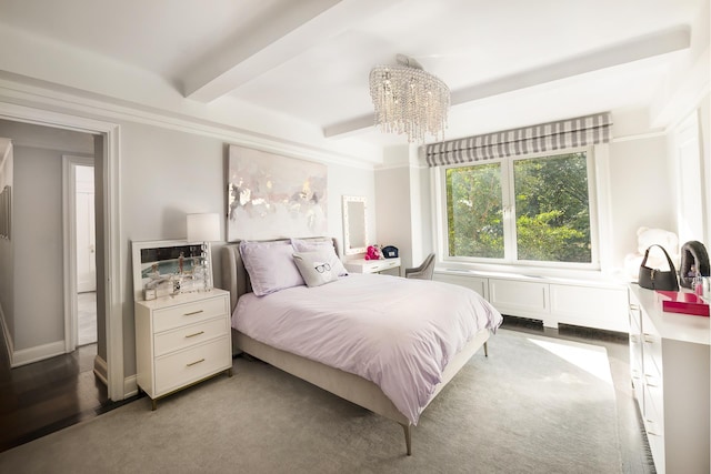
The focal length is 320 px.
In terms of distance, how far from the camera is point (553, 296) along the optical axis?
3.76 meters

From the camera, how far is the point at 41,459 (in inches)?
71.3

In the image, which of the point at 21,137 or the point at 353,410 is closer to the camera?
the point at 353,410

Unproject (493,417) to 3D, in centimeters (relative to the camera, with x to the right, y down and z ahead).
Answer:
(92, 121, 211)

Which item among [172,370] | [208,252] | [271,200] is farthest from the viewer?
[271,200]

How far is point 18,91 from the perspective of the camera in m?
2.04

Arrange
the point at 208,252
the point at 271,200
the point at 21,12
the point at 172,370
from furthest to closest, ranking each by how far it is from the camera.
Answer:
1. the point at 271,200
2. the point at 208,252
3. the point at 172,370
4. the point at 21,12

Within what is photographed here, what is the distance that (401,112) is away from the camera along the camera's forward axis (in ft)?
7.84

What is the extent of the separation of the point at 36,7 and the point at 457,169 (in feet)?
14.9

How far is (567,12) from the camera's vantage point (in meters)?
1.90

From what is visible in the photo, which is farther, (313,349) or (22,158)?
(22,158)

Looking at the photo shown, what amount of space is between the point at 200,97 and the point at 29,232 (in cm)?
232

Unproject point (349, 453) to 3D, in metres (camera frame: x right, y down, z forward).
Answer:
(-0.03, 1.24, 1.81)

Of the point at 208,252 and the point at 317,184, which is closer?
the point at 208,252

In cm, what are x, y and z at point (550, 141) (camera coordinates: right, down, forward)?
(236, -116, 383)

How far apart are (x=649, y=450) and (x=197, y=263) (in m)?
3.46

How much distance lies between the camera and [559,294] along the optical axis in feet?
12.2

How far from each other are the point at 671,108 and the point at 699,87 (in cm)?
58

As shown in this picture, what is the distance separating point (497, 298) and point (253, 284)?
3065 millimetres

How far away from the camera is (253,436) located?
1972 millimetres

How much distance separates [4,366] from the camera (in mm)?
3074

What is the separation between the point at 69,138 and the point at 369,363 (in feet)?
11.5

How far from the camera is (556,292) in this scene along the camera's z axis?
375cm
